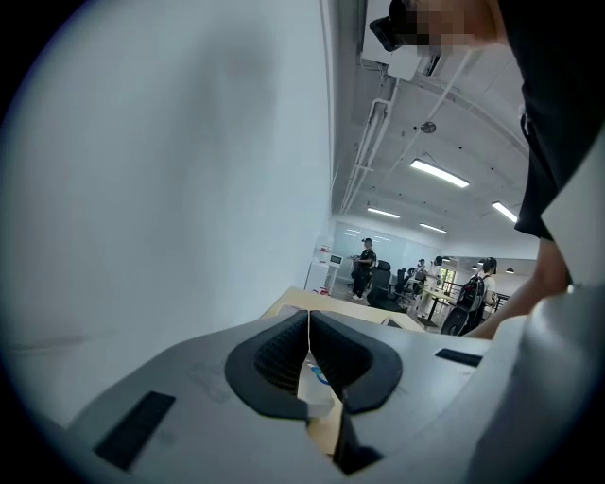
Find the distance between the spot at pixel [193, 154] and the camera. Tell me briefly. The camera sees the spot at pixel [193, 154] at a depth of 159 millimeters.
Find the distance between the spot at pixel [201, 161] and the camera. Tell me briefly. The camera sees the spot at pixel [201, 161] at a depth of 178 millimeters.
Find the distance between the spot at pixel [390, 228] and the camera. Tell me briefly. The camera sees the spot at pixel [390, 228] at a depth of 4518 millimeters.
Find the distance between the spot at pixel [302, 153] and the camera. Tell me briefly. The camera sees the spot at pixel [302, 153] at a depth of 606 millimeters.
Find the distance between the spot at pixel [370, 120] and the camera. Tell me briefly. The camera sees the spot at pixel [370, 120] at a depth of 1299 millimeters.
